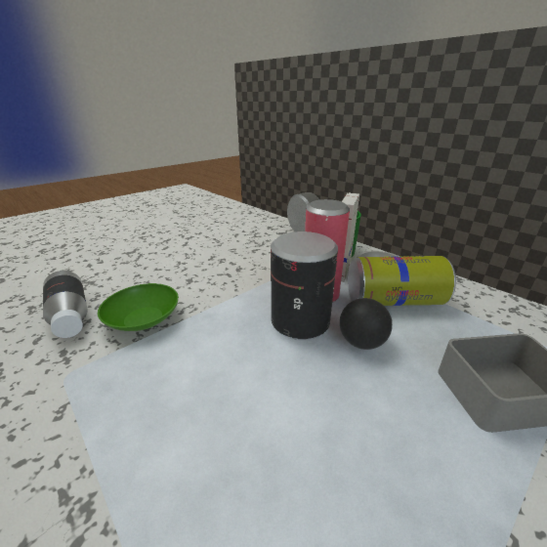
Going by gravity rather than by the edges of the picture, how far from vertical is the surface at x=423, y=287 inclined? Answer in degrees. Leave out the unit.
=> 15
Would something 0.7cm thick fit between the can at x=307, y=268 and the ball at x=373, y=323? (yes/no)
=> yes
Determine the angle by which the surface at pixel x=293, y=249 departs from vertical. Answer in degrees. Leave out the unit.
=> 89
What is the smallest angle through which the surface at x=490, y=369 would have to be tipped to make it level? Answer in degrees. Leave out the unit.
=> 0
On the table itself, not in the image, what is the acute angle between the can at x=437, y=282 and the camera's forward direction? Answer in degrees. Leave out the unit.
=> 89
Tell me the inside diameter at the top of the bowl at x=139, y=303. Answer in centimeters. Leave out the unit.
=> 9.1
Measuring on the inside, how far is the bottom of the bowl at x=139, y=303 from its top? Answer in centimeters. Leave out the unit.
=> 2.3
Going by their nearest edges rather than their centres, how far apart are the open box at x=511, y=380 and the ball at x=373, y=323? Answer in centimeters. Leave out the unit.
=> 5.3
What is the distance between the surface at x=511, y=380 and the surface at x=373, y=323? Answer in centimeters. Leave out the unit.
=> 14.5
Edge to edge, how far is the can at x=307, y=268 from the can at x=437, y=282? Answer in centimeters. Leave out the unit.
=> 3.9
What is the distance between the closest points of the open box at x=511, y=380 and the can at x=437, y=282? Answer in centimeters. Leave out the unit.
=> 8.5
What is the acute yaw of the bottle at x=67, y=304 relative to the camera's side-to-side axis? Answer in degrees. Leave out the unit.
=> 57
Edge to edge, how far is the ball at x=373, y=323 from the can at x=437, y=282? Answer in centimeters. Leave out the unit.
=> 2.2
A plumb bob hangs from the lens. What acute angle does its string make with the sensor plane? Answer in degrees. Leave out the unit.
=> 30
